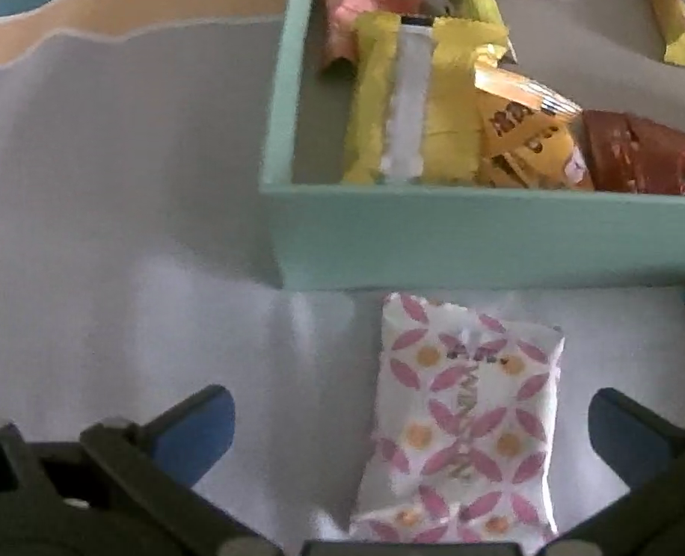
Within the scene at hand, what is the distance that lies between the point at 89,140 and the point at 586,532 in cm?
24.3

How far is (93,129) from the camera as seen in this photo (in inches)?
9.15

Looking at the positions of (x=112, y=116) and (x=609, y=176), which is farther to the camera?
(x=112, y=116)

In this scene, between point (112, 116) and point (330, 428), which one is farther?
point (112, 116)

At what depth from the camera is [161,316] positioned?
0.623ft

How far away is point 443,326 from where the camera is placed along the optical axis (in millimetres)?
185

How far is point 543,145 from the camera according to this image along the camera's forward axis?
18.1 centimetres

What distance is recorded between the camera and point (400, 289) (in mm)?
193

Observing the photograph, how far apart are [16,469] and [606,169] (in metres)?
0.21

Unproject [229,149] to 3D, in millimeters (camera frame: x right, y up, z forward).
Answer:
(-48, 53, 225)

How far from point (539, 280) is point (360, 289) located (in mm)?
63

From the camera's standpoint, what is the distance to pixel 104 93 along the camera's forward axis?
0.24m

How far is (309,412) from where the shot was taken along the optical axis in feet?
0.57

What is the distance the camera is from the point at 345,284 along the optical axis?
0.620ft

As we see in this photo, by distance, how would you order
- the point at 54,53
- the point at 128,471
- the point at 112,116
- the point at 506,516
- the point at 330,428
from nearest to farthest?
the point at 128,471, the point at 506,516, the point at 330,428, the point at 112,116, the point at 54,53

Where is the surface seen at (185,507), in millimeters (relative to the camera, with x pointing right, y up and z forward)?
(-23, -33, 72)

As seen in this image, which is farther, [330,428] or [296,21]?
[296,21]

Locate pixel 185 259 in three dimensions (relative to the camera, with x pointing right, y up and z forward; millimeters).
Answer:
(-59, 6, 201)

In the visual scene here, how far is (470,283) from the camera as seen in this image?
187mm

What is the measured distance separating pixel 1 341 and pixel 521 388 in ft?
0.62

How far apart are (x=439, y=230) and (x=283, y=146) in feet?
0.18

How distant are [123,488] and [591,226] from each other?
143mm

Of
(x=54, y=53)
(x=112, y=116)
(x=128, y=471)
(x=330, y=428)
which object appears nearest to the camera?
(x=128, y=471)
